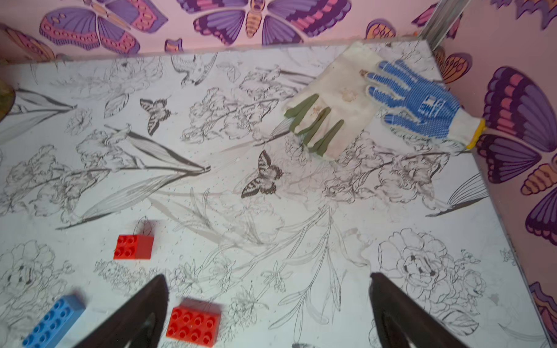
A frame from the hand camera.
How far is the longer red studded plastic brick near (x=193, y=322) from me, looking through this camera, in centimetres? 27.5 cm
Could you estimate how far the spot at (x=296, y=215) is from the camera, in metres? 0.342 m
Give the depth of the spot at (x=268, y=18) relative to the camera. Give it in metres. 0.451 m
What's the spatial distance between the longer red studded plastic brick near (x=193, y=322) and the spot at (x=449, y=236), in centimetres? 38.6 cm
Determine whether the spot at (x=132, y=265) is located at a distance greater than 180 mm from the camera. yes
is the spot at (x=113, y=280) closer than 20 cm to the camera no
